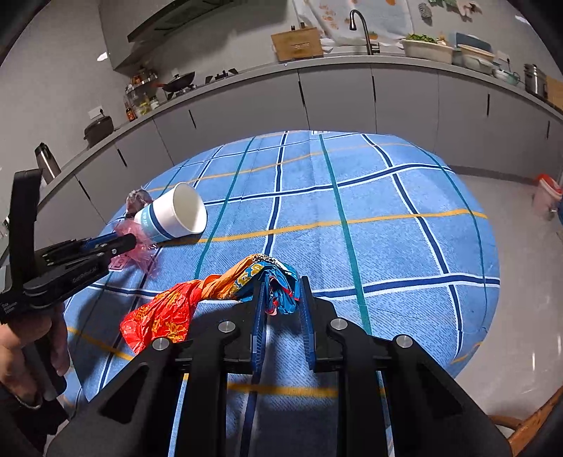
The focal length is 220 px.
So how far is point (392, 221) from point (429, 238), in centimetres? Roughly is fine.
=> Close to 4 cm.
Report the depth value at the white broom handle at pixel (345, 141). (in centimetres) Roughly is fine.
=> I can't answer that: there isn't a white broom handle in the photo.
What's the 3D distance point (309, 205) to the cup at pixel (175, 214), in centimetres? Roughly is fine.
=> Roughly 15 cm.
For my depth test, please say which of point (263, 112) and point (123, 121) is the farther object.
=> point (123, 121)
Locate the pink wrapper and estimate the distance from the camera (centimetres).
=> (137, 251), 22 cm
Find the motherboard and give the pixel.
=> I'd need a view that shows the motherboard, and this one doesn't.
